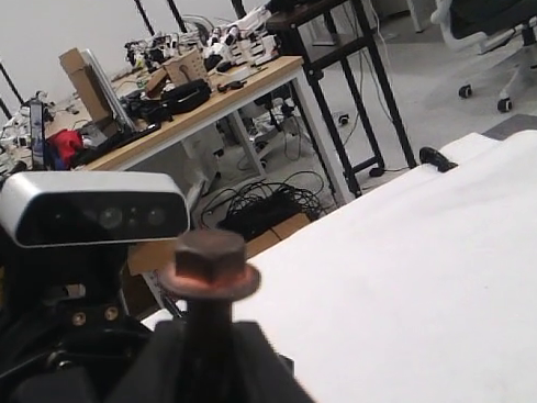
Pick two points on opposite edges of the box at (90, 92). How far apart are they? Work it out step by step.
Physical span ≈ 27.7 cm
Opposite edges: (68, 52), (107, 121)
Span in pixels = √((107 - 68)² + (121 - 52)²) = 79 px
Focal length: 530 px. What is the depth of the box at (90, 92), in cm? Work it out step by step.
Distance from the camera = focal length × physical span / span in pixels = 530 × 27.7 / 79 = 185.8 cm
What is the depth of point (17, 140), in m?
2.167
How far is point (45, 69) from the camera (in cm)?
367.8
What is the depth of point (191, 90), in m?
1.808
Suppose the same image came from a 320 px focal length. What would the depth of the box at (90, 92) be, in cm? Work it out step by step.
Distance from the camera = focal length × physical span / span in pixels = 320 × 27.7 / 79 = 112.2 cm
